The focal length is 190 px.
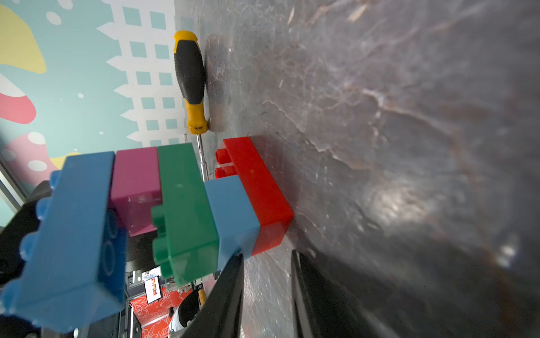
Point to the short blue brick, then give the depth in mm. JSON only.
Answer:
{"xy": [234, 214], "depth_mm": 89}

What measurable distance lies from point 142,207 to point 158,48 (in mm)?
511

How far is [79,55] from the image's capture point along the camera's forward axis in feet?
1.348

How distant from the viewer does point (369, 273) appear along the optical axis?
0.195 feet

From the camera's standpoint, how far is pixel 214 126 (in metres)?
0.221

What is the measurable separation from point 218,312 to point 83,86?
597 millimetres

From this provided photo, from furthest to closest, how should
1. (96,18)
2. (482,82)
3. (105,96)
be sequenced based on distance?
(105,96) → (96,18) → (482,82)

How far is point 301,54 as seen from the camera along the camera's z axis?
74 millimetres

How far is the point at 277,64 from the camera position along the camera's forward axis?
0.089 m

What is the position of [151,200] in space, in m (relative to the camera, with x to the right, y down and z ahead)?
(-0.057, 0.017, 0.093)

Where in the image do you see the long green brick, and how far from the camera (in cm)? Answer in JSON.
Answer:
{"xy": [184, 204], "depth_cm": 8.8}

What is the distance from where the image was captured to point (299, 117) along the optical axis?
0.262 feet

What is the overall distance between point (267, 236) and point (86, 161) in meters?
0.099

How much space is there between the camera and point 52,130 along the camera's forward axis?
1.499 feet

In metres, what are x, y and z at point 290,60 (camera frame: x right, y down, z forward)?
(0.010, -0.040, 0.080)

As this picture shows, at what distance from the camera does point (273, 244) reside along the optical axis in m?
0.104

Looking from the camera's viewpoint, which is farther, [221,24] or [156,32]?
[156,32]

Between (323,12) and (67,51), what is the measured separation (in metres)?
0.583

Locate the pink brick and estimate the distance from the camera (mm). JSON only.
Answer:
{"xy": [135, 181], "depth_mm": 93}

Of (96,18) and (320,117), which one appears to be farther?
(96,18)

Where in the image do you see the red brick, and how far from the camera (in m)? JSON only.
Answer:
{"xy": [259, 187], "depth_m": 0.102}
